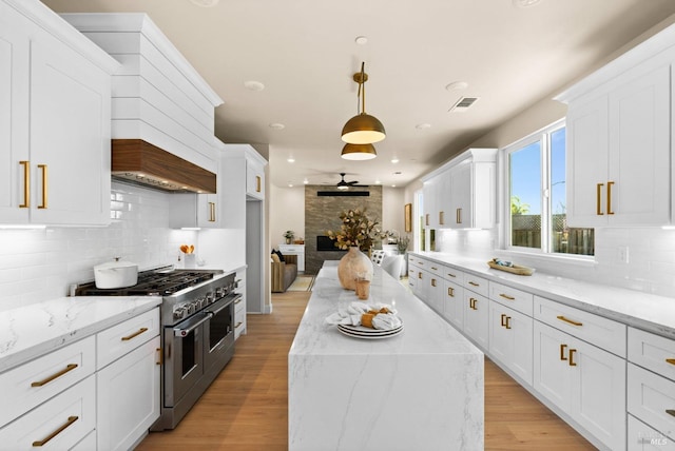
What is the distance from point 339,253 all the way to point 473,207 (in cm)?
585

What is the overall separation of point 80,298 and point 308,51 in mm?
2312

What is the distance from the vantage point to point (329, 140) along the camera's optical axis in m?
5.01

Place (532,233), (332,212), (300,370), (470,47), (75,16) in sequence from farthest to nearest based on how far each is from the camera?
(332,212)
(532,233)
(470,47)
(75,16)
(300,370)

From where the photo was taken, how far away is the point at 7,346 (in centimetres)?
125

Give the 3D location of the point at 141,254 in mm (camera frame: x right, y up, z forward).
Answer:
(-1772, -263, 2969)

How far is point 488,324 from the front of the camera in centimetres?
329

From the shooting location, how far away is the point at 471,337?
370 centimetres

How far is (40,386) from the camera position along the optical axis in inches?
50.8

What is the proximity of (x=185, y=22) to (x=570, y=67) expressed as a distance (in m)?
3.03

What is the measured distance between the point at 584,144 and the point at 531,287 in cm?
111

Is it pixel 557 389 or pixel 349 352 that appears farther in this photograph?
pixel 557 389

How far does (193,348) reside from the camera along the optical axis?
95.7 inches

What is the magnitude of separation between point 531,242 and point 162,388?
3.91 meters

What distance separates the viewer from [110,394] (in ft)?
5.55

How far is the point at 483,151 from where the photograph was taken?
4.38 m

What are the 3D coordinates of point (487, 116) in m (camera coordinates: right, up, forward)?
(1.81, 1.32, 3.95)

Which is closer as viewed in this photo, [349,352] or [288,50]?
[349,352]

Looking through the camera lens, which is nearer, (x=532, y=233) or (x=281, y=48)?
(x=281, y=48)

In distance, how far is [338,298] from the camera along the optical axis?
7.18 ft

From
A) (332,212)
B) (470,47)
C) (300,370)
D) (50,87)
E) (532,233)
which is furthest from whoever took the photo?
(332,212)

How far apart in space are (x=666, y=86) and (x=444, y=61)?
4.55ft

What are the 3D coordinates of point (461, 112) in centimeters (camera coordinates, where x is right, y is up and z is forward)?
(144, 132, 381)
